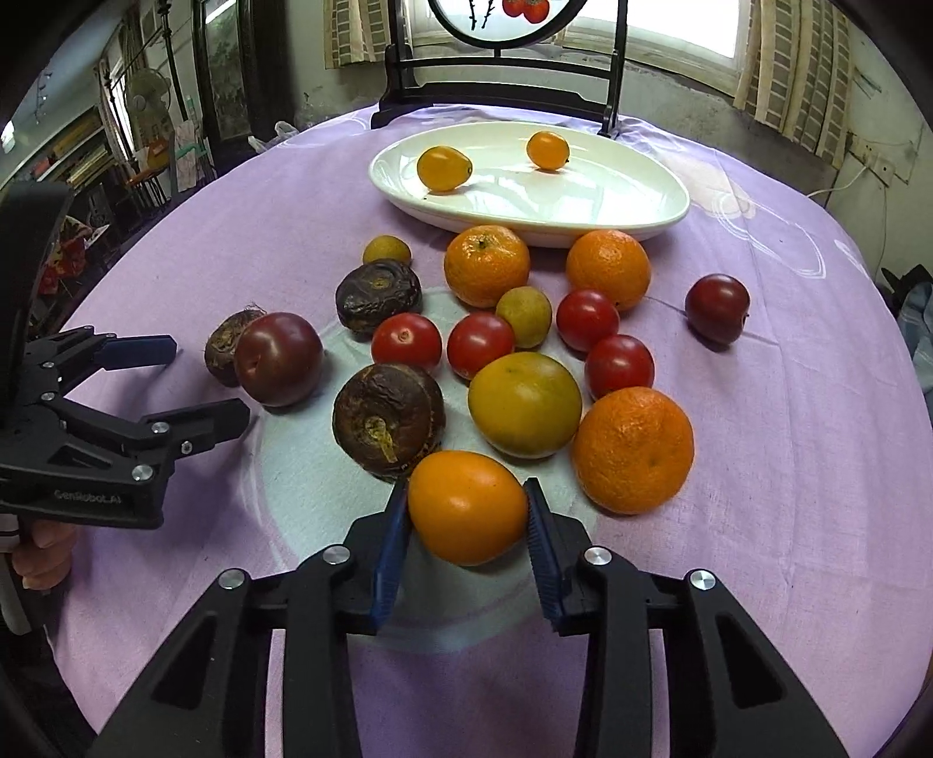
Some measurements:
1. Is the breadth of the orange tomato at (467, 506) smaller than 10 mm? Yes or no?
No
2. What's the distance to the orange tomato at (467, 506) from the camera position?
3.7 in
